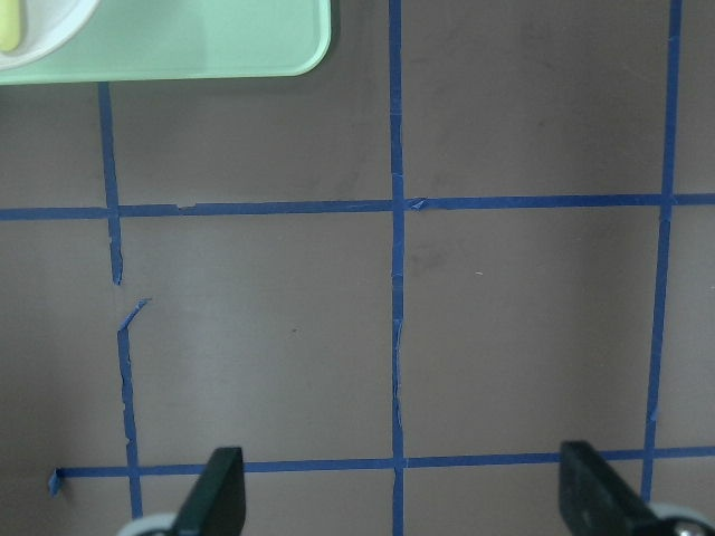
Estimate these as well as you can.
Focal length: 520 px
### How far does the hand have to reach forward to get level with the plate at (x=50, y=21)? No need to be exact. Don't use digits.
Twenty-eight centimetres.

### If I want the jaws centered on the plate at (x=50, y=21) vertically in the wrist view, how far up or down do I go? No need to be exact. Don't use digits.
Up by twenty-three centimetres.

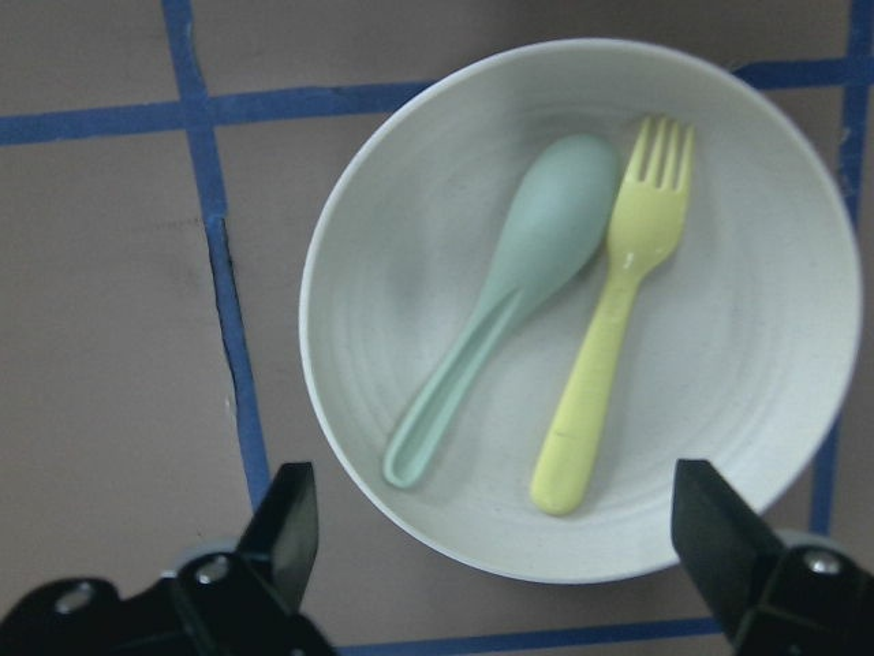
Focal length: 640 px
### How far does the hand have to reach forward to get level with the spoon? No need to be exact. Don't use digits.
Eight centimetres.

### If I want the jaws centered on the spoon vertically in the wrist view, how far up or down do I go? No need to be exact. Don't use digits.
Up by seven centimetres.

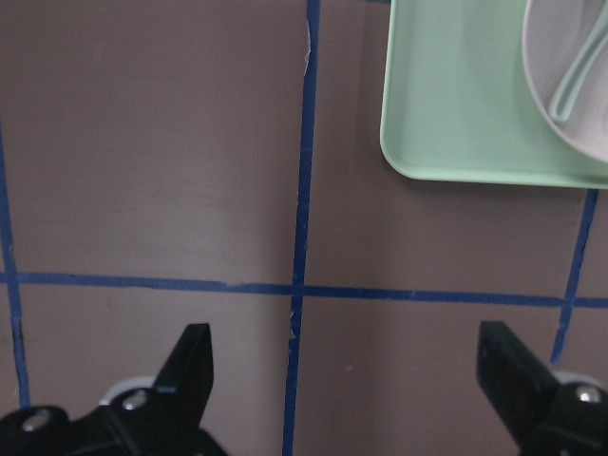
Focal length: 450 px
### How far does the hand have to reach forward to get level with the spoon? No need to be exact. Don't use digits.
Twenty-one centimetres.

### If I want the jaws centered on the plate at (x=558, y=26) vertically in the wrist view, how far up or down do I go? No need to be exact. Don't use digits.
Up by fifteen centimetres.

